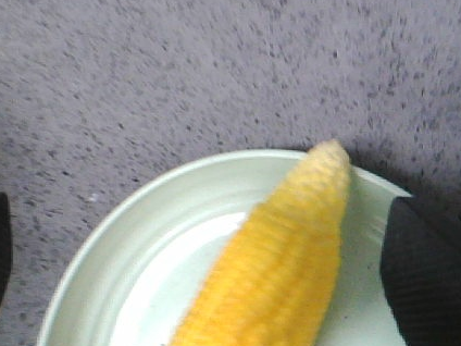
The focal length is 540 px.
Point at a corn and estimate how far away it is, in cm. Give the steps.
Position in the image: (251, 323)
Opposite edges: (225, 248), (328, 306)
Apparent span = sqrt((328 - 225)**2 + (306 - 248)**2) = 118 px
Physical span ~ 4.1 cm
Depth = focal length * physical span / apparent span = 540 * 4.1 / 118 = 18.8 cm
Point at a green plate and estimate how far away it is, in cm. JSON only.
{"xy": [131, 282], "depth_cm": 25.2}
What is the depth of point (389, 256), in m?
0.11
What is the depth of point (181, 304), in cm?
24.8
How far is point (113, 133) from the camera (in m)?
0.29
